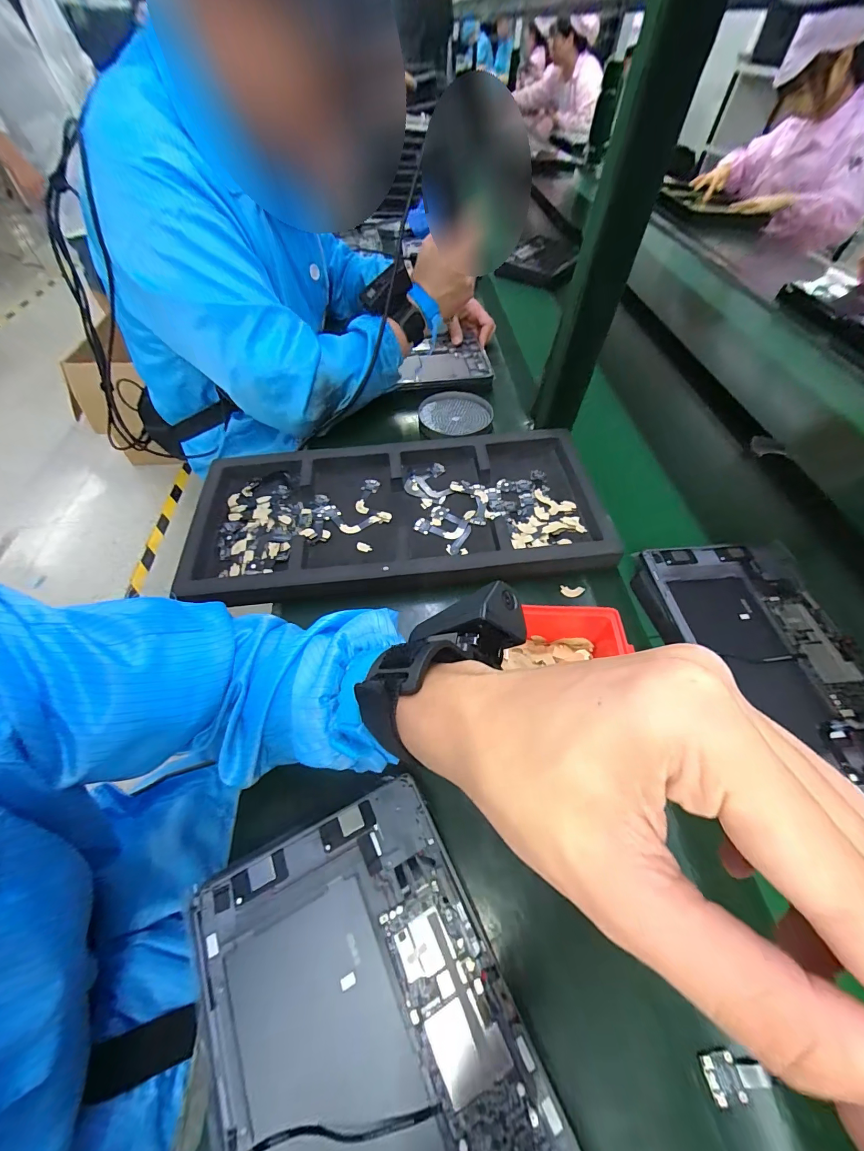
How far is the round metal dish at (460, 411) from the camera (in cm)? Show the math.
Opposite edges: (417, 414), (493, 414)
Physical span ≈ 12.3 cm
Apparent span = 493 - 417 = 76 px
Focal length ≈ 400 px
Distance from the camera = focal length * physical span / apparent span = 400 * 12.3 / 76 = 64.7 cm
